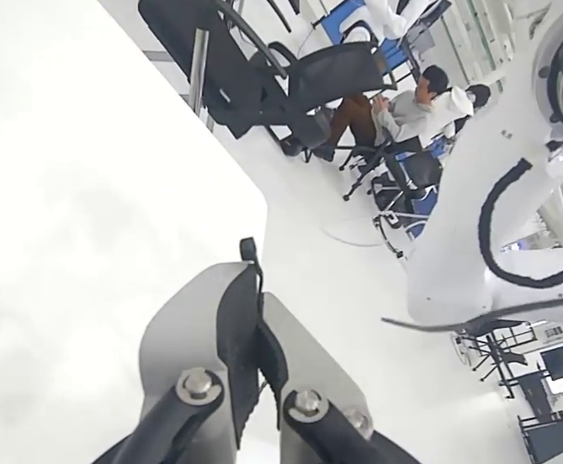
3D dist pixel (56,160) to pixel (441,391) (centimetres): 421
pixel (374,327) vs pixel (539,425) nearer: pixel (374,327)
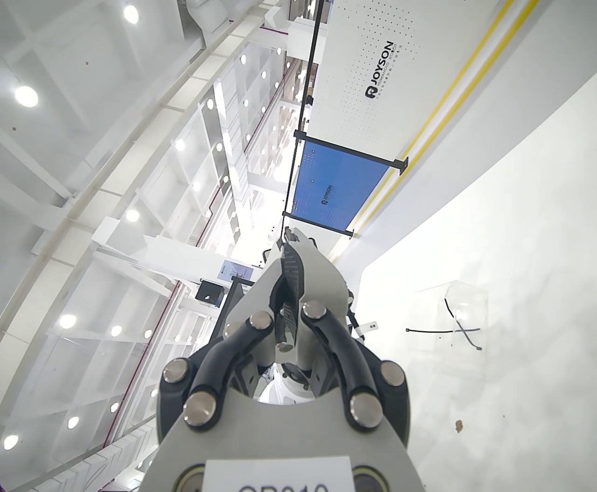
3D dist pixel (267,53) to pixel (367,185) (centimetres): 502
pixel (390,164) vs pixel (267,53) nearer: pixel (390,164)
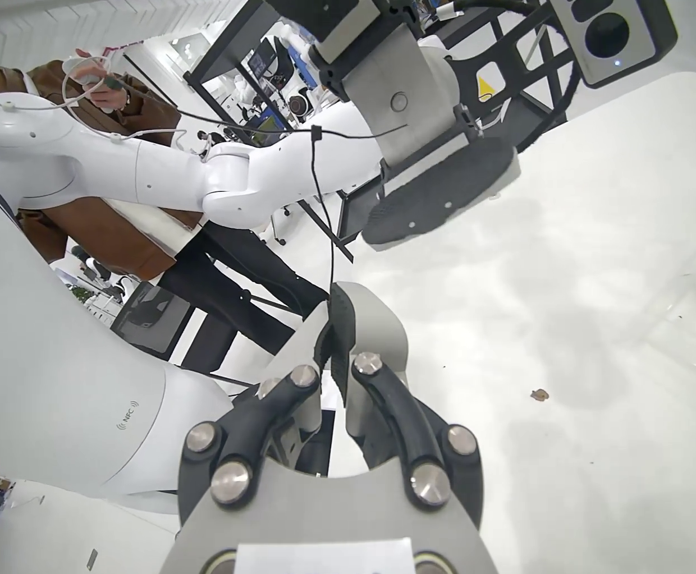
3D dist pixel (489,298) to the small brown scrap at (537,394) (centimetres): 12
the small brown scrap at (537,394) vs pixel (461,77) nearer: pixel (461,77)
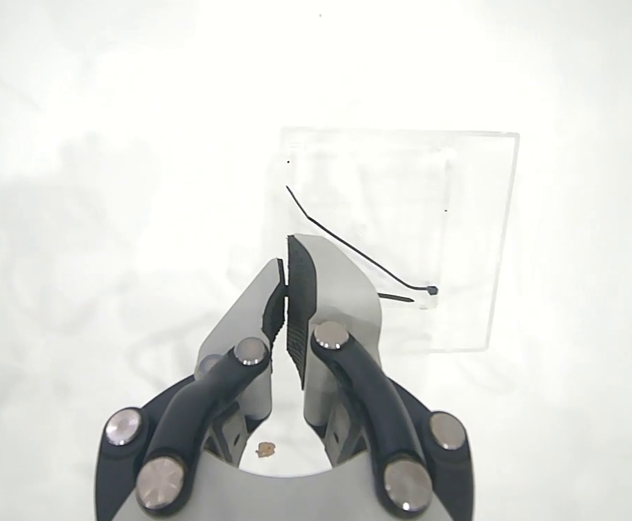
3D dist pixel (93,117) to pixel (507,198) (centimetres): 22
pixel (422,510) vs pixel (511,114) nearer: pixel (422,510)
